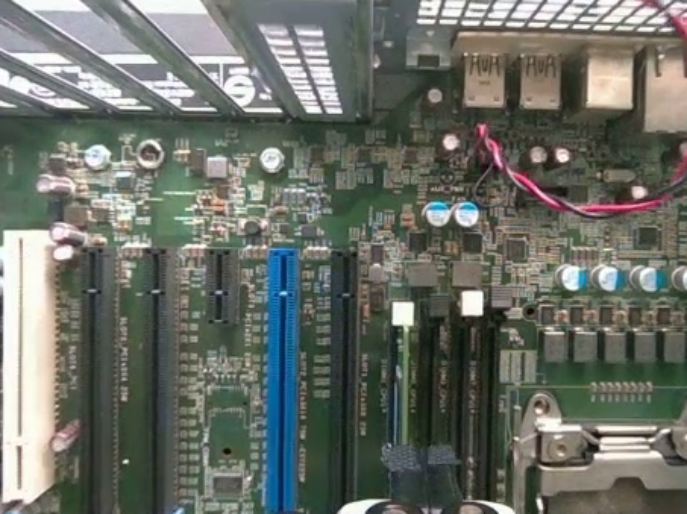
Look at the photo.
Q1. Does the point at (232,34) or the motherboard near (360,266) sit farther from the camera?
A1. The motherboard near (360,266)

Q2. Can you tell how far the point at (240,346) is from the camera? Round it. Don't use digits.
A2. Twenty-one centimetres

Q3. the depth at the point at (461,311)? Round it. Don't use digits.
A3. Nineteen centimetres

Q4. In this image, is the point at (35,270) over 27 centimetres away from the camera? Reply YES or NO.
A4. NO

